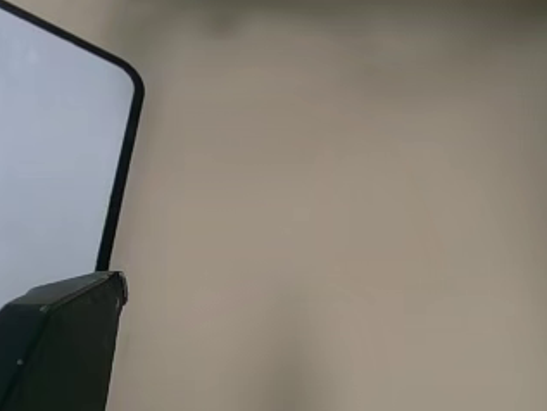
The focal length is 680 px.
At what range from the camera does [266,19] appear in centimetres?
32.1

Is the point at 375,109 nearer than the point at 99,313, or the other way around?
the point at 99,313

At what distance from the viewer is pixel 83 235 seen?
235 millimetres

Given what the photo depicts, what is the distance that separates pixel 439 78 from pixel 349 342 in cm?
12.9

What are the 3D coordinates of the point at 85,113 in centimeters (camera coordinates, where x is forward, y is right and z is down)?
(26.2, -7.1, -3.5)

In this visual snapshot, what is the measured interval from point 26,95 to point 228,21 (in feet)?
0.360

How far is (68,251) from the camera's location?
22.8 centimetres

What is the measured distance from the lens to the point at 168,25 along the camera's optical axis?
32.3 cm

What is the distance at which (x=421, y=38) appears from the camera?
0.306m

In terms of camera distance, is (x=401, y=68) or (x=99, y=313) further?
(x=401, y=68)

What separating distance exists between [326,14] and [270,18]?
0.087 feet

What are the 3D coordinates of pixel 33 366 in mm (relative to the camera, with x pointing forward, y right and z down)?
(69, -24, 16)

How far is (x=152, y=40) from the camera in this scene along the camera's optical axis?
1.041 feet

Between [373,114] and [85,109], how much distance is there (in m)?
0.114

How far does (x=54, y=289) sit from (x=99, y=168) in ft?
0.556

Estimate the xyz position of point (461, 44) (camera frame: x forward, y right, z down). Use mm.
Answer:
(303, 83, -72)

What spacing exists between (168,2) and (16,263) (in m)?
0.169

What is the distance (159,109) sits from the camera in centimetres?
29.2

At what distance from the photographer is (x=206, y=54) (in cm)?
31.0

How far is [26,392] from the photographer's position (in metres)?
0.067
